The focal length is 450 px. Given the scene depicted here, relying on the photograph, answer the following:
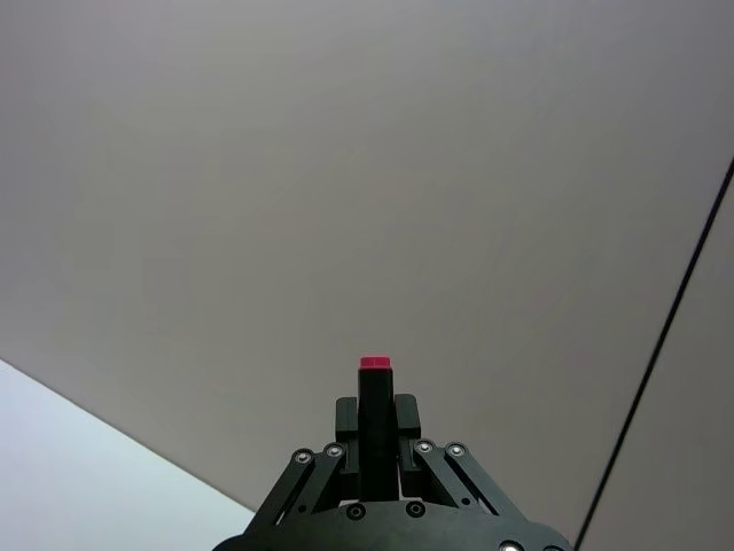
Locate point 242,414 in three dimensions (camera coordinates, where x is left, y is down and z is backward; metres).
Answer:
(0.124, 0.142, -0.461)

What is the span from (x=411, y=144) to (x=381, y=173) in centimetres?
3.5

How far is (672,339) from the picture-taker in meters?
0.320

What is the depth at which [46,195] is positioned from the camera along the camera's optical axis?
1.713 ft

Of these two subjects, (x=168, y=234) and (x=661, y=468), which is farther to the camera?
(x=168, y=234)

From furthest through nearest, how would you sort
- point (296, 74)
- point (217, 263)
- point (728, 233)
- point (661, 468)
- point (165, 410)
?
point (165, 410), point (217, 263), point (296, 74), point (661, 468), point (728, 233)

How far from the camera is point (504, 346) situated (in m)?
0.366

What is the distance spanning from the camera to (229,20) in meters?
0.424

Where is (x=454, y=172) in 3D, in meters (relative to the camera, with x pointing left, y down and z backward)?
(-0.074, -0.084, -0.368)

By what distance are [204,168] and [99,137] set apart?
14.3 cm

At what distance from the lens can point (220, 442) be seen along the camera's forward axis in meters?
0.473

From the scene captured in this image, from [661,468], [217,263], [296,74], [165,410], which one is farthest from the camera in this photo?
[165,410]

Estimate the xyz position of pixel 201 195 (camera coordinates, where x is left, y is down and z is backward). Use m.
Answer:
(0.163, -0.081, -0.453)

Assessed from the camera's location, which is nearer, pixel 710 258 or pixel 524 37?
pixel 710 258

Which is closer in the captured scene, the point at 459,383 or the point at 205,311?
the point at 459,383

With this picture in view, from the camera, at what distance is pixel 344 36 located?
15.32 inches

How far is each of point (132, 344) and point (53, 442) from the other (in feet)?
0.396

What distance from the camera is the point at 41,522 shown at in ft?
1.241

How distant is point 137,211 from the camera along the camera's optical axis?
0.482 m

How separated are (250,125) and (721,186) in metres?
0.380

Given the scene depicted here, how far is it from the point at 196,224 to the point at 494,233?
0.957 feet

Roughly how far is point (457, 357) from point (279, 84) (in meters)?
0.292

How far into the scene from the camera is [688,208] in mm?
312
